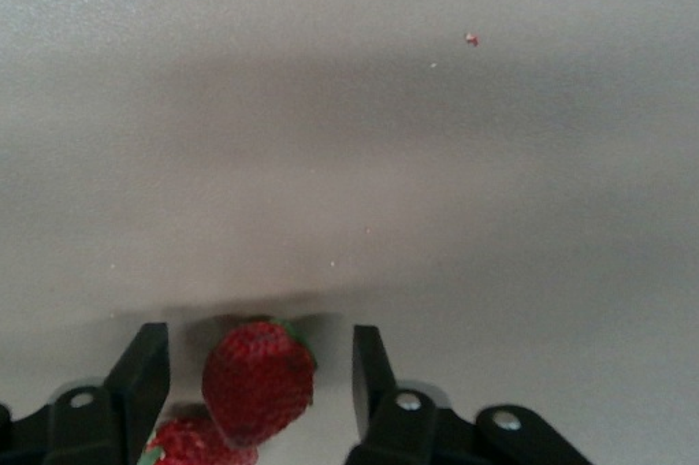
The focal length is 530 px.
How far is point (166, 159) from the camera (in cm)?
15.3
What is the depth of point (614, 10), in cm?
15.0
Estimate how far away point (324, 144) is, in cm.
15.4
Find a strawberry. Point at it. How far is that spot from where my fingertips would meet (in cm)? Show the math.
Where the fingertips would meet: pixel (264, 352), depth ≈ 16.4 cm
Strawberry: pixel (257, 383), depth ≈ 14.3 cm
Ahead = object depth - fingertip depth = 14.3 - 16.4 = -2.1 cm
Right of the fingertips ≈ 0.0 cm
Down from the fingertips ≈ 0.1 cm
Straight-line distance = √(ahead² + right² + down²) = √((-2.1)² + 0.0² + 0.1²) = 2.1 cm
